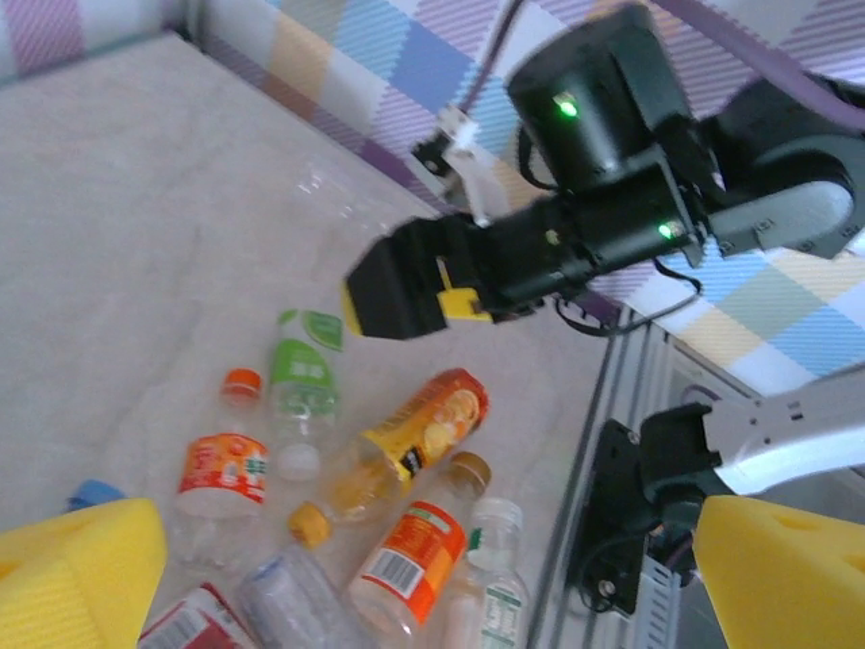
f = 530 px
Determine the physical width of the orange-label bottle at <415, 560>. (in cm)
Looks like 5.1 cm.

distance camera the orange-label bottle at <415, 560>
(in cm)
The orange-label bottle at <415, 560> sits about 37.4 cm away.

